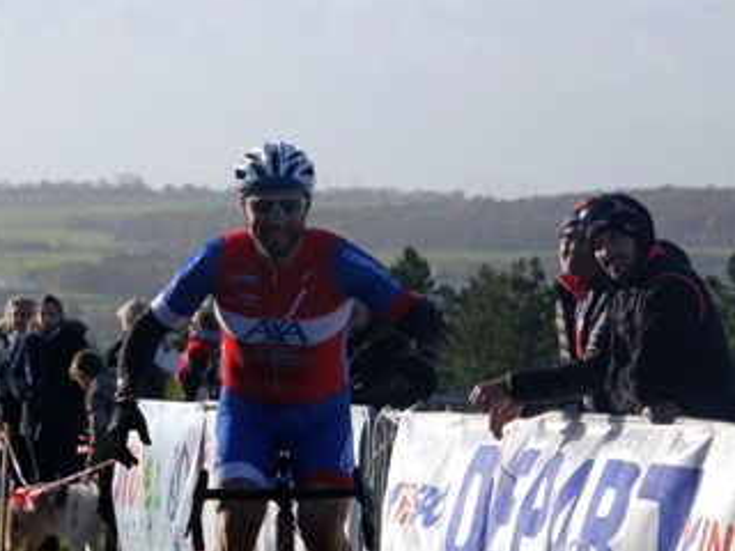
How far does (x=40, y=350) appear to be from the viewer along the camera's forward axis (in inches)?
711

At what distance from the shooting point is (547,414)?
8.84 metres

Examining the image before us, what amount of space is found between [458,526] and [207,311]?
14.9 feet

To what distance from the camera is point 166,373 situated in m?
18.7

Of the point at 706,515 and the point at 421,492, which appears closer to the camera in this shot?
the point at 706,515

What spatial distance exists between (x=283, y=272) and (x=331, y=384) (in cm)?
44

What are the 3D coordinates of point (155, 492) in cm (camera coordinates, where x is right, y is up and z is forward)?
(-130, -133, 1234)

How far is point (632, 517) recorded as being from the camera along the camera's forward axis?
26.4 feet

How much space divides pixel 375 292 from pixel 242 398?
0.62 metres

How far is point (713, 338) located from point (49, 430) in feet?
34.6

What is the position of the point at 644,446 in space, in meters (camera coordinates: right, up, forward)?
(1.09, -0.68, 8.06)

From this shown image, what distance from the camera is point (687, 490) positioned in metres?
7.71

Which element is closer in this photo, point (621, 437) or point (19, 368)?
point (621, 437)

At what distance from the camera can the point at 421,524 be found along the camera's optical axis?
9.75m

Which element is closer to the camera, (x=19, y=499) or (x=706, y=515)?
(x=706, y=515)

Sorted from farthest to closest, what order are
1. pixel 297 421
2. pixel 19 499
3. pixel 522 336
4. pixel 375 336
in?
pixel 522 336, pixel 19 499, pixel 375 336, pixel 297 421

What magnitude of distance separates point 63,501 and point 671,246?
9.05 metres

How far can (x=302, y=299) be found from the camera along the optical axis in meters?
7.29

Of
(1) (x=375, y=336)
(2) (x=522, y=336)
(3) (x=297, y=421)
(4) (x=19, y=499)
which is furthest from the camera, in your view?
(2) (x=522, y=336)

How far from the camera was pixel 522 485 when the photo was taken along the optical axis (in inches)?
351

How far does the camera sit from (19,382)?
1832 cm

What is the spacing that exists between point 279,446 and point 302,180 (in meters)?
0.96

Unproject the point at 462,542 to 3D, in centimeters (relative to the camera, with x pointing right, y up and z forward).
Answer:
(44, -123, 933)
